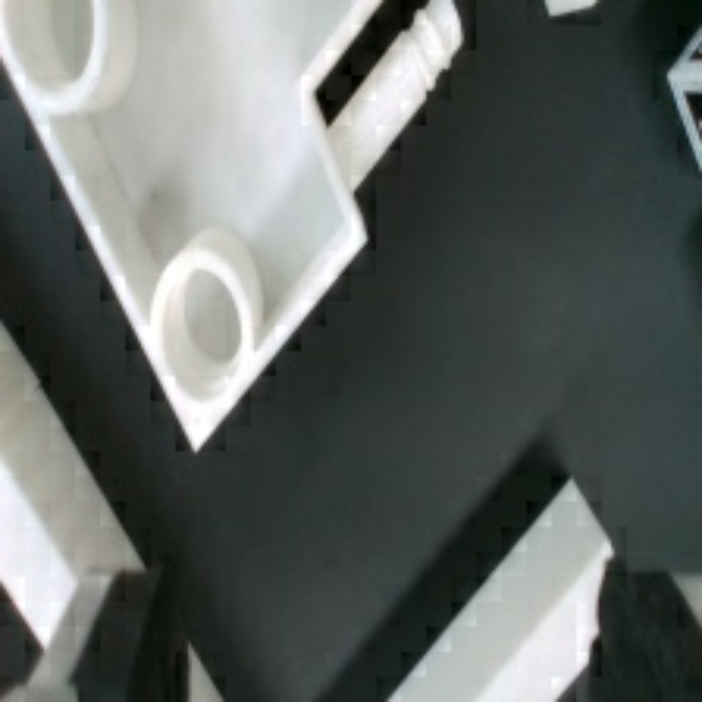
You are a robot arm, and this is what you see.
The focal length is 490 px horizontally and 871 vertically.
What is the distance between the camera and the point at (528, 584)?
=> Around 0.196 metres
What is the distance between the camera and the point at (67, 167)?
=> Around 0.152 metres
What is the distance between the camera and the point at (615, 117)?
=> Around 0.185 metres
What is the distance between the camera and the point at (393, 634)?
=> Around 0.217 metres
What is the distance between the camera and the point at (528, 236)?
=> Around 0.192 metres
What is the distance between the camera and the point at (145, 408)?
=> Around 0.196 metres
